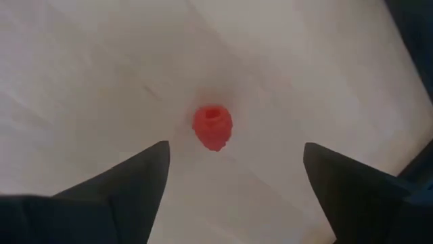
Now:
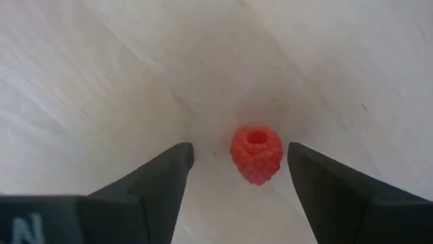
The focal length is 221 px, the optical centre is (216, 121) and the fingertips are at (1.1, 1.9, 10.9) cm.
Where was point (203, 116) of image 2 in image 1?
[170, 103]
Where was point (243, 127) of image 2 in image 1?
[201, 107]
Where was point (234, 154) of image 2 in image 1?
[196, 129]
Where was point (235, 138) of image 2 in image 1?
[196, 116]
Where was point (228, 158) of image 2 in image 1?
[192, 133]
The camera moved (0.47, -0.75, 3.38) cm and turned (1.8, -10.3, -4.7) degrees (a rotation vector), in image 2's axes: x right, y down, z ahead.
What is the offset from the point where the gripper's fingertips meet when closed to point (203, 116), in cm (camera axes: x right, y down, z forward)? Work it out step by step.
Same point in image 1: (170, 103)
Lens distortion: small
Corrected for the turn = (170, 103) rotated by (-1.8, 10.3, 4.7) degrees = (212, 108)
Shift in x = 212 - 203 = 9 px, too small to triangulate
Depth ~ 9.4 cm
Right of the camera = (x - centre x) * depth / focal length = (203 - 216) * 9.4 / 221 = -0.6 cm
Down from the camera = (y - centre y) * depth / focal length = (116 - 121) * 9.4 / 221 = -0.2 cm
Offset = (right, down, depth) - fingertips = (-0.6, -0.2, 9.4) - (1.1, 1.9, 10.9) = (-1.7, -2.1, -1.5) cm
Between the fingers? no
